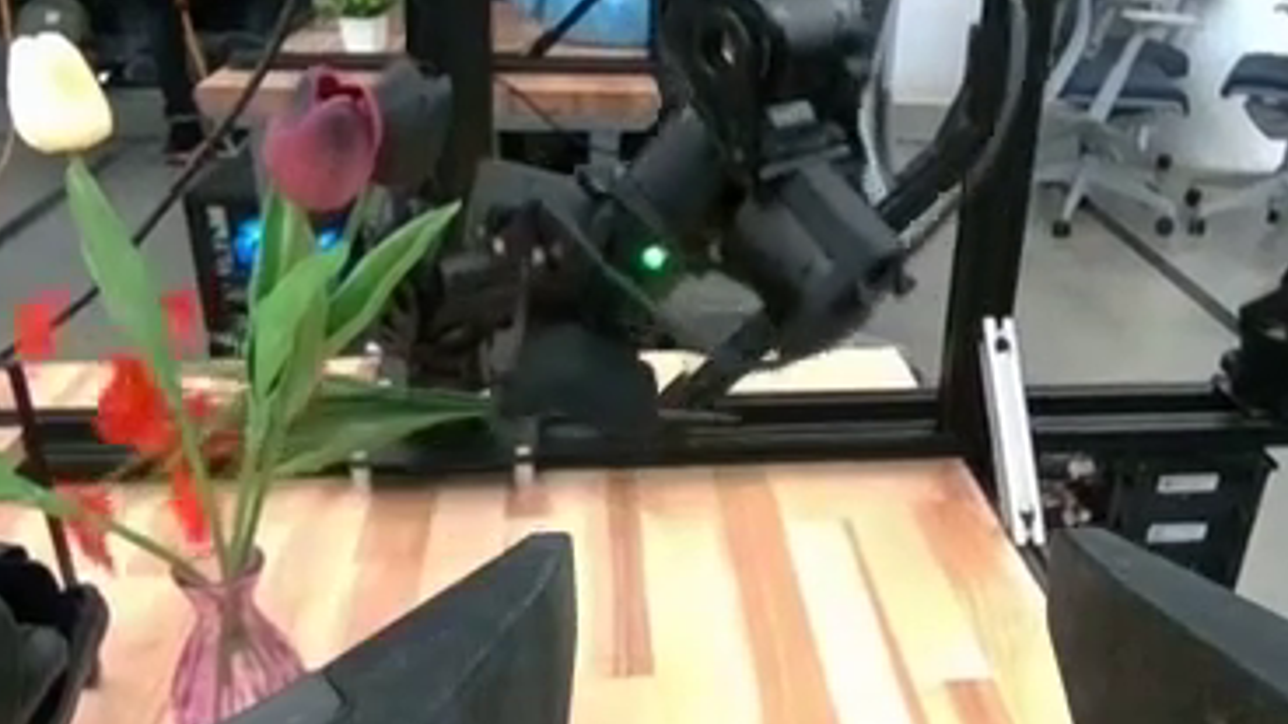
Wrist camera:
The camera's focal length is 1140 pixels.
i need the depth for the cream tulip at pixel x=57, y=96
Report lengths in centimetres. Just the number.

43.9

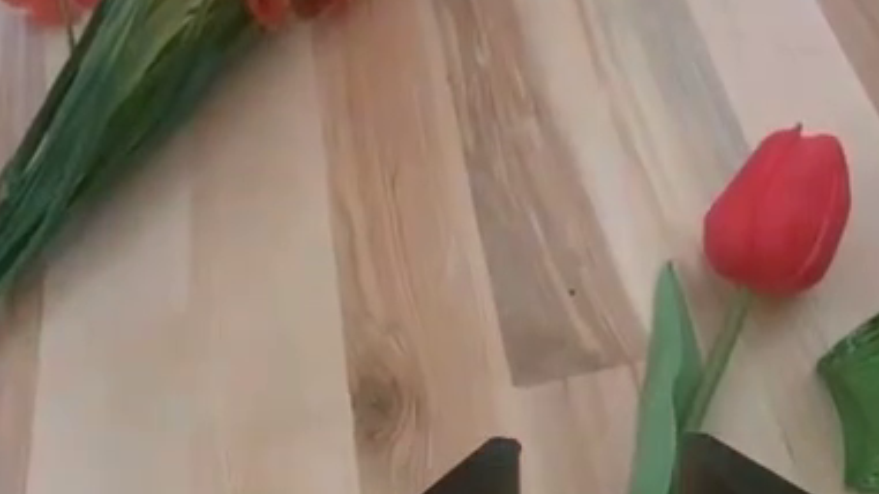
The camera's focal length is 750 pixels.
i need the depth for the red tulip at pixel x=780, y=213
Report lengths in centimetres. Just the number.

18.9

